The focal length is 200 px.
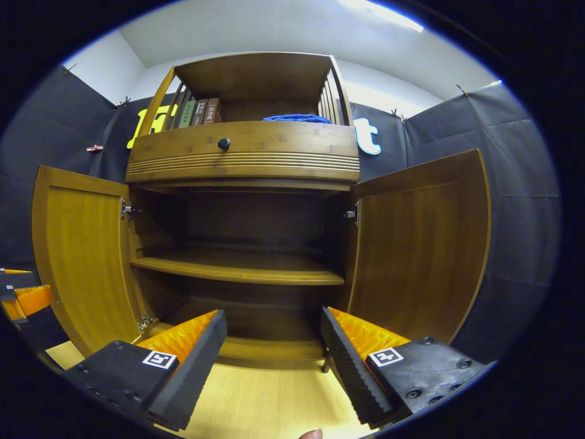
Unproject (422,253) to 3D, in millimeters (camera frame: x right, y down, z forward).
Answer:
(164, 46, 202)

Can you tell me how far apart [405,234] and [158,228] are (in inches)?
24.55

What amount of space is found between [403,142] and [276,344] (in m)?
1.504

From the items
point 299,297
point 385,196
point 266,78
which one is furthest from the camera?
point 299,297

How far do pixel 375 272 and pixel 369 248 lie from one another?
0.053m

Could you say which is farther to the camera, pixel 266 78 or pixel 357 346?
pixel 266 78

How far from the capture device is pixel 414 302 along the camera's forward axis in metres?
0.198

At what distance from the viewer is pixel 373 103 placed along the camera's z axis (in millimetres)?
1131

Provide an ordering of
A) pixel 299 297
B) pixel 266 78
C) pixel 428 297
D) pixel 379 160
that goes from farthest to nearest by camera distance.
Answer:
pixel 379 160
pixel 299 297
pixel 266 78
pixel 428 297

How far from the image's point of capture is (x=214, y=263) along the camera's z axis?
0.485m

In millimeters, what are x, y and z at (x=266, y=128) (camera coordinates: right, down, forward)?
(-51, -225, 379)

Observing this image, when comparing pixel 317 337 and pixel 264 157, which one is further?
pixel 317 337

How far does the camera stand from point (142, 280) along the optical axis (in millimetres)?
399

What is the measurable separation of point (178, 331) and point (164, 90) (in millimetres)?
699

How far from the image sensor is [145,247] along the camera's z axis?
1.376 feet

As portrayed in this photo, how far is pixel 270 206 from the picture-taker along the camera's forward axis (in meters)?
0.768

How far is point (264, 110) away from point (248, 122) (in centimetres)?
51.0

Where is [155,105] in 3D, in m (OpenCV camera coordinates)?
(-0.378, -0.383, 0.364)

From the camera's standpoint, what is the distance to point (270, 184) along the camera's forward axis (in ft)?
1.303

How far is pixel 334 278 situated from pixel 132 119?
127.0 cm

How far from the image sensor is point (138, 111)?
0.674 meters
